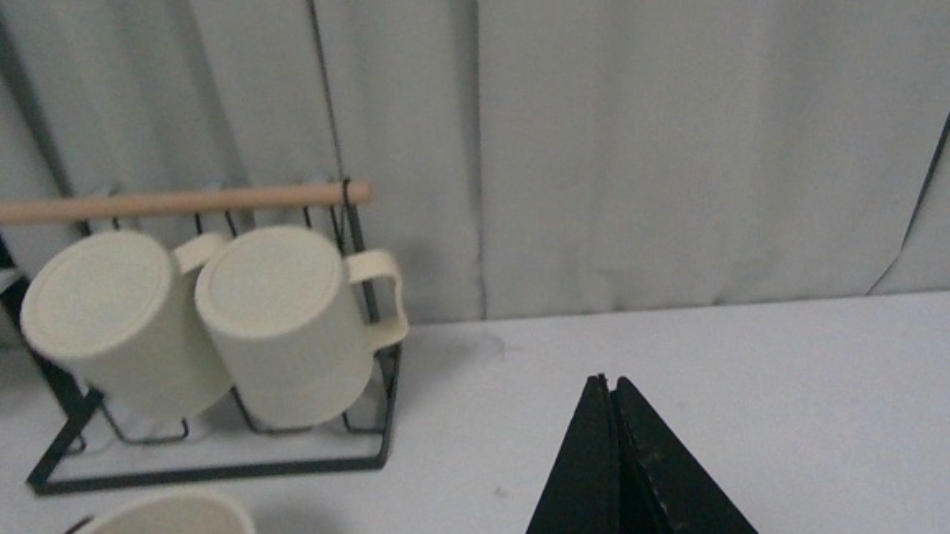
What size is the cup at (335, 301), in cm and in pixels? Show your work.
Real span ~ 10.3 cm
Edge pixels: (222, 359), (399, 269)
Span in the image = sqrt((399 - 222)**2 + (359 - 269)**2) = 199 px
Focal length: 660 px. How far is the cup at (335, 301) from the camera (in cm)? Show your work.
Depth = focal length * real span / span in the image = 660 * 10.3 / 199 = 34.2 cm
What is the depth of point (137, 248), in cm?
35.0
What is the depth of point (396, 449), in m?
0.453
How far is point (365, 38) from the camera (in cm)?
40.0
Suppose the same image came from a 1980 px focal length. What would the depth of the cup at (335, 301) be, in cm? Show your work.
Depth = focal length * real span / span in the image = 1980 * 10.3 / 199 = 102.5 cm
